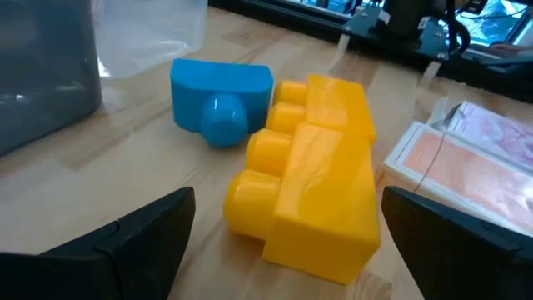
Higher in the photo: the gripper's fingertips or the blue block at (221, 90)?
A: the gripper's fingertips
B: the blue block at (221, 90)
B
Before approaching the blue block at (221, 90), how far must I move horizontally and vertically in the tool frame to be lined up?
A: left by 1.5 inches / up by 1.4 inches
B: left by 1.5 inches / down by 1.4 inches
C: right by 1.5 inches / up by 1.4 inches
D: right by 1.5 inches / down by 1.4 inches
A
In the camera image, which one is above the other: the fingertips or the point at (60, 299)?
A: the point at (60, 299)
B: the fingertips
B
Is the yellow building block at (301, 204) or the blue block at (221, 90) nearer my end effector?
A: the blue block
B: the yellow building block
B
